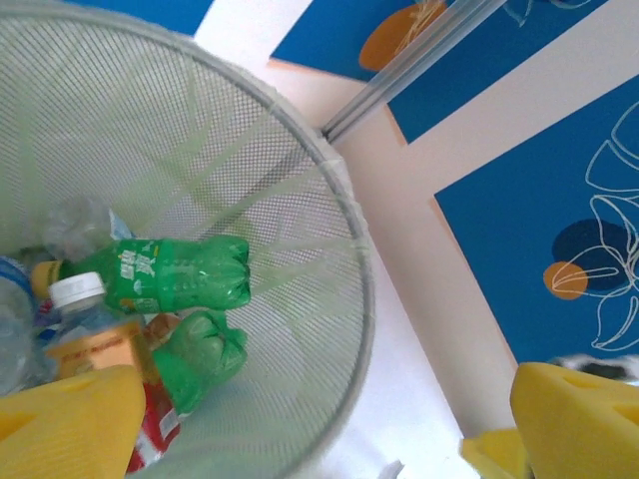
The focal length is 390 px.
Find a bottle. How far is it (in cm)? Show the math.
Position in the image: (150, 274)
Opposite edges: (32, 280), (248, 271)
Apparent size = √((248 - 32)² + (280 - 271)²) = 216 px
Physical size ≈ 16.1 cm
Distance = focal length · physical size / apparent size = 390 · 16.1 / 216 = 29.1 cm
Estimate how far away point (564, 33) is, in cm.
57.3
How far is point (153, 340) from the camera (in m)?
0.33
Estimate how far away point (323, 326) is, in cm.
27.4
